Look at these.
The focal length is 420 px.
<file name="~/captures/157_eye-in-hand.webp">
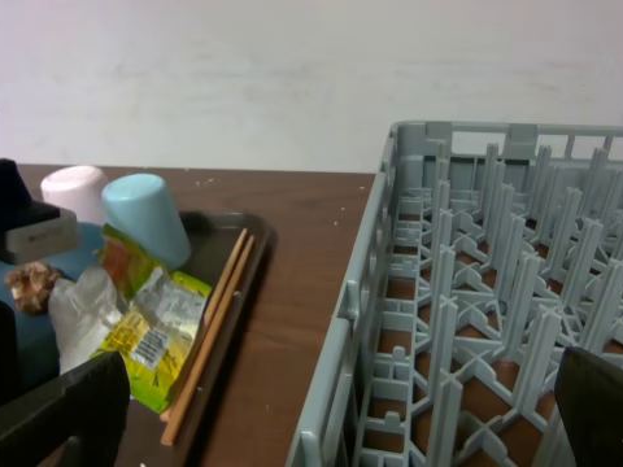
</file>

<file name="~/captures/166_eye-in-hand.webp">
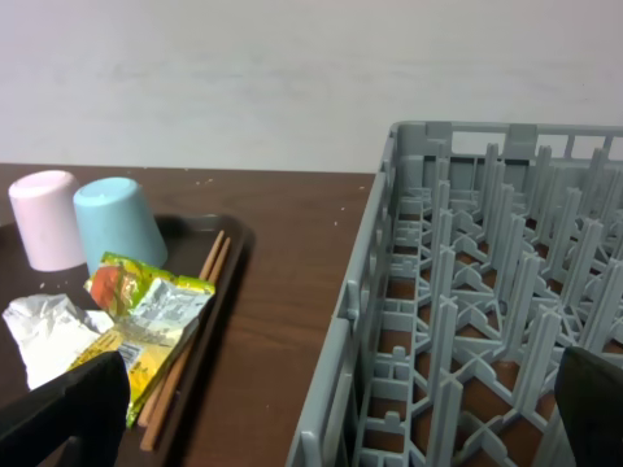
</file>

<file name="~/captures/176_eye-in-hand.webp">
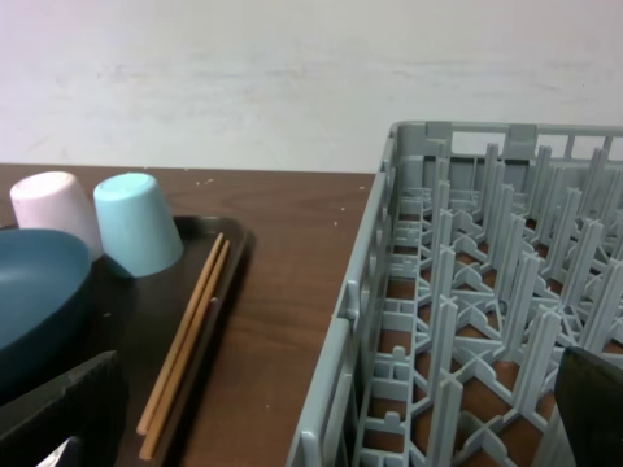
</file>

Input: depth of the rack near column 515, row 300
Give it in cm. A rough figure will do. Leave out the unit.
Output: 28
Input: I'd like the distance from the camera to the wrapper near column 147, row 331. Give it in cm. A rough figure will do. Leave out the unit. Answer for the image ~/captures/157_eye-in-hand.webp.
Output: 29
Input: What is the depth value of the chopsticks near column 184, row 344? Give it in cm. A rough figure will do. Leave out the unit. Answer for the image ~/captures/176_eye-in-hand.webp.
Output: 33
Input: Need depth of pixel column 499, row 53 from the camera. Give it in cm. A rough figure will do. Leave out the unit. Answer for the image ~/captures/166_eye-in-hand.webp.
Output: 49
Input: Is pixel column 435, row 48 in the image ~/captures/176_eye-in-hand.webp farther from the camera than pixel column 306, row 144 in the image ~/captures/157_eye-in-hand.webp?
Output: No
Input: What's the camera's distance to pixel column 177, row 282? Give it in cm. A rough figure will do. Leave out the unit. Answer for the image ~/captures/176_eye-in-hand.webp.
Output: 41
